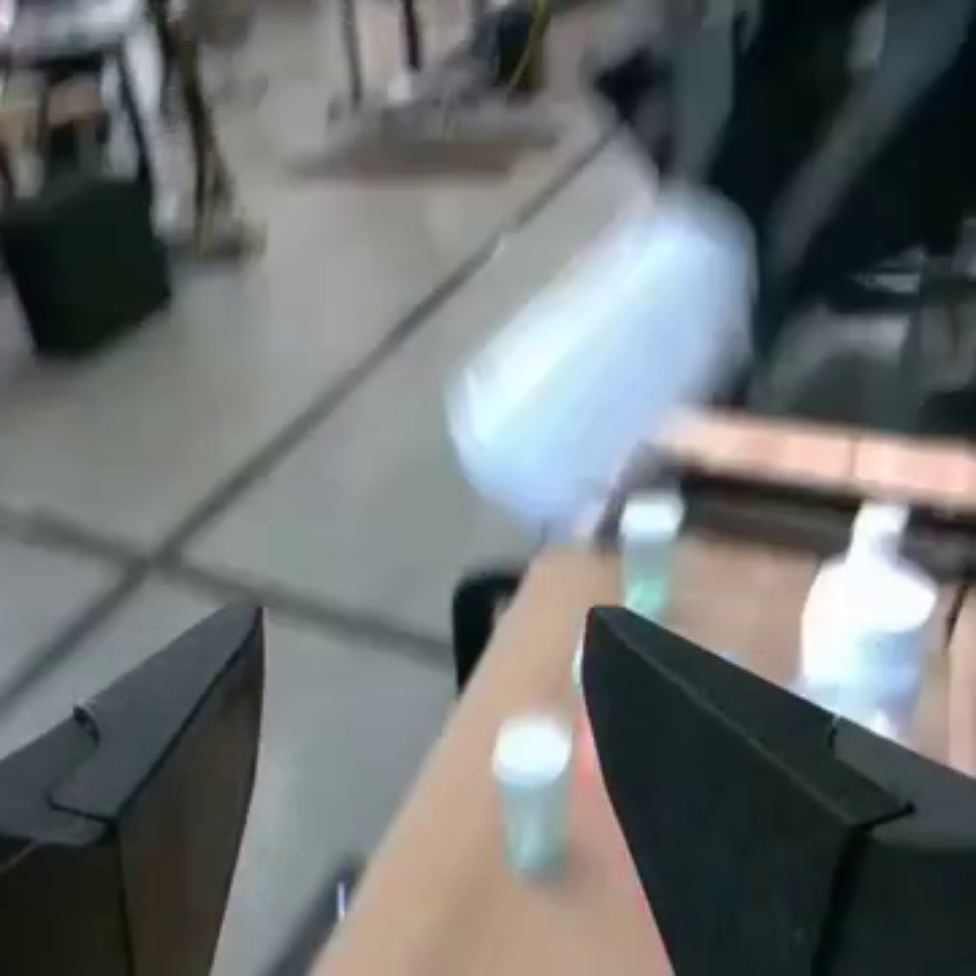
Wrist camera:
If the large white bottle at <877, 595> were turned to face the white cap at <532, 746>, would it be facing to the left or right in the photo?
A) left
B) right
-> A
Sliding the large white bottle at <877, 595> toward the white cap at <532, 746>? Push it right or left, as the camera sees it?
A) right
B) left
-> B
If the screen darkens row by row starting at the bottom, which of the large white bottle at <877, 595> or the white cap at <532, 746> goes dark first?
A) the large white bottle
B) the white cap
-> B
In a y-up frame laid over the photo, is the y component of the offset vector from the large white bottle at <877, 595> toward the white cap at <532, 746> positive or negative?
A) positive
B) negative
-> B
